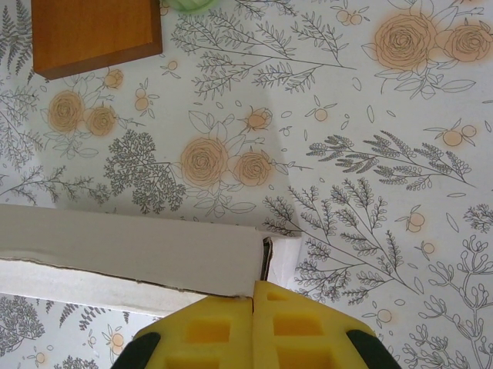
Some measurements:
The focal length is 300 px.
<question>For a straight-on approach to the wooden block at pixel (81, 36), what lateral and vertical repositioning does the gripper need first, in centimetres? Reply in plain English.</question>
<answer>For the TCP to aim directly at the wooden block at pixel (81, 36), the required in-plane correction is 14 centimetres to the left and 8 centimetres up.</answer>
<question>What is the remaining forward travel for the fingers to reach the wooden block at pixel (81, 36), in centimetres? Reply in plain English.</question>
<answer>Counting only the direction the gripper points, the wooden block at pixel (81, 36) is ahead of the jaw tips by 22 centimetres.</answer>
